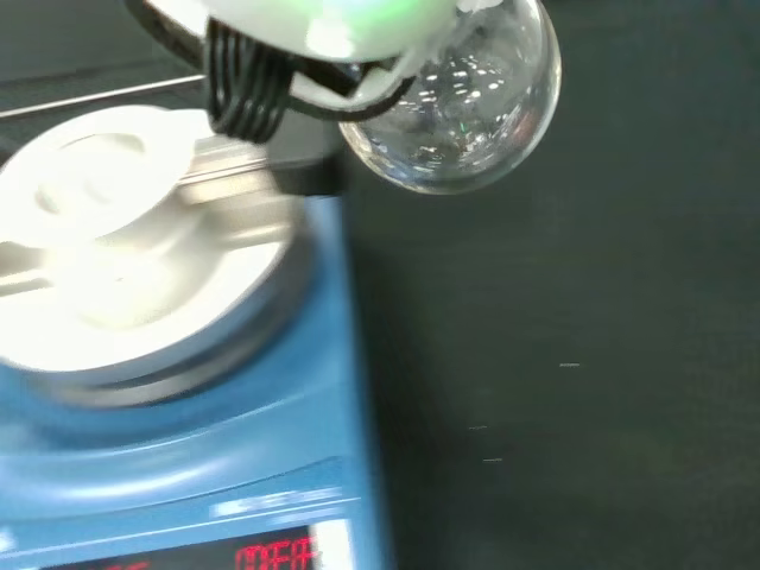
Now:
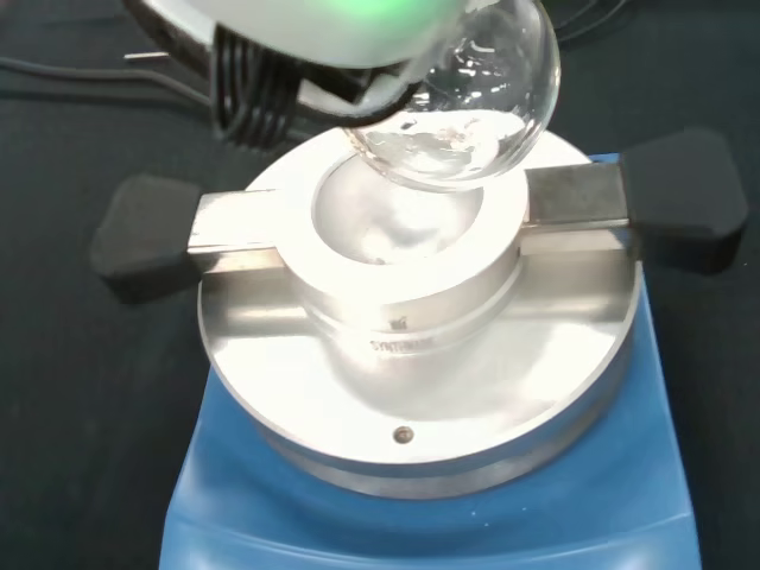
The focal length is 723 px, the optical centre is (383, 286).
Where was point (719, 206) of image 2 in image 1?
[323, 142]
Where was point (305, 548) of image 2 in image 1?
[52, 458]
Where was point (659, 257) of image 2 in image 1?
[297, 188]
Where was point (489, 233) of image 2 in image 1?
[158, 182]
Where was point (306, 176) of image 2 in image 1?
[28, 163]
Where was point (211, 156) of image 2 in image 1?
hidden
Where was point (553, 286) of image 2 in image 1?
[234, 225]
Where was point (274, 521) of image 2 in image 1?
[29, 444]
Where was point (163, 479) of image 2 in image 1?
out of view
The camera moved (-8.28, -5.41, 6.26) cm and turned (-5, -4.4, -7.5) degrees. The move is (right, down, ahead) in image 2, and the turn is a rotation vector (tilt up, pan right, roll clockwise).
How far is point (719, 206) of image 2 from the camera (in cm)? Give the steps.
Same point in image 1: (323, 142)
Lens distortion: small
Without the rotation = (323, 142) rotated by (5, 4.4, 7.5) degrees = (402, 73)
Disparity in x = 402 - 719 = -317 px
Pixels from centre = 402 - 383 = 19 px
Depth = (focal length · move right - pixels from centre · move ahead) / disparity = (723 · (-8.28) - 19 · 6.26) / (-317) = (-5986.44 - 118.94) / (-317) = -6105.38 / (-317) = 19.3 cm
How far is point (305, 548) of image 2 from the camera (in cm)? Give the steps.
Same point in image 1: (52, 458)
Lens distortion: small
Without the rotation = (52, 458) rotated by (5, 4.4, 7.5) degrees = (106, 350)
Disparity in x = 106 - 305 = -199 px
Pixels from centre = 106 - 383 = -277 px
Depth = (focal length · move right - pixels from centre · move ahead) / disparity = (723 · (-8.28) - (-277) · 6.26) / (-199) = (-5986.44 - (-1734.02)) / (-199) = -4252.42 / (-199) = 21.4 cm
